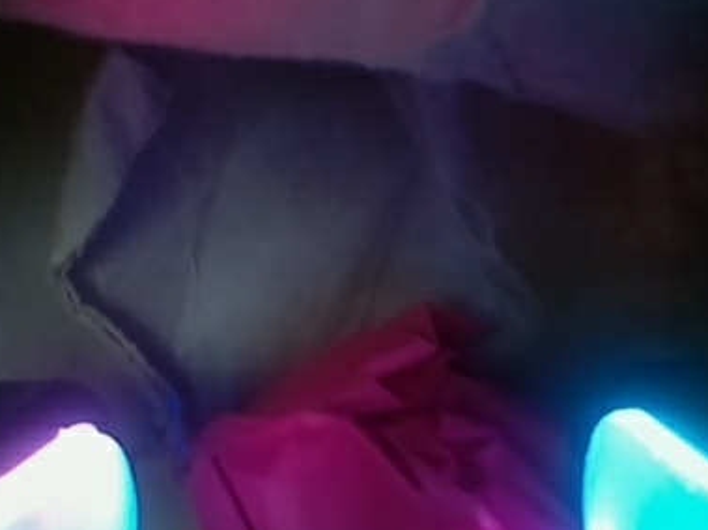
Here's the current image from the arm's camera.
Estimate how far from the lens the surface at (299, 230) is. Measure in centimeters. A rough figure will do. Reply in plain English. The surface at (299, 230) appears at a camera distance of 10cm.
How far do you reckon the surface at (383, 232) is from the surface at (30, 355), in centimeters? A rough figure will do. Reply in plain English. From the surface at (383, 232) to the surface at (30, 355) it is 6cm.
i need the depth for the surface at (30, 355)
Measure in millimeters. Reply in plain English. The surface at (30, 355) has a depth from the camera of 98mm.
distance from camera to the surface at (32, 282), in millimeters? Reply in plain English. Seen from the camera, the surface at (32, 282) lies at a depth of 98mm.
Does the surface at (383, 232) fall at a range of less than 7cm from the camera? No
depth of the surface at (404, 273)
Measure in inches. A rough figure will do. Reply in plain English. Measured from the camera, the surface at (404, 273) is 4in away.
